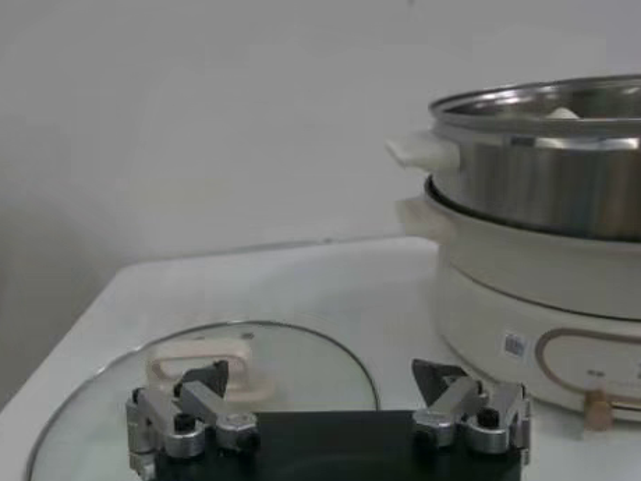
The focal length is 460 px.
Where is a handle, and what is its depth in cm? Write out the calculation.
Location: (420, 149)
Edge pixels: (389, 151), (459, 151)
Size in the image = 459 − 389 = 70 px
Actual size ≈ 5.6 cm
Distance from the camera = focal length × actual size ÷ size in the image = 460 × 5.6 ÷ 70 = 36.8 cm
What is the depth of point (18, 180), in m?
0.672
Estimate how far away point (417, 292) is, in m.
0.546
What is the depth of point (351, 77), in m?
0.624
